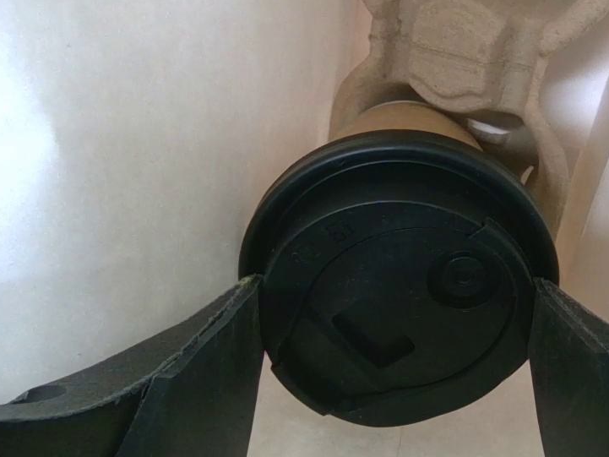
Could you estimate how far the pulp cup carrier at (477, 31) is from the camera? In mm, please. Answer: Its depth is about 159 millimeters.
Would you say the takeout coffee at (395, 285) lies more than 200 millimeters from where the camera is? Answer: No
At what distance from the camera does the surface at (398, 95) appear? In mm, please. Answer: I'd say 185 millimeters.
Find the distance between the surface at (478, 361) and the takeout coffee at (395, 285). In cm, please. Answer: approx 3.0 centimeters
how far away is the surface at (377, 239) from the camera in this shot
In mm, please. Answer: Roughly 131 millimeters.
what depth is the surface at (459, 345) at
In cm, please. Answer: Around 13.6 centimeters.
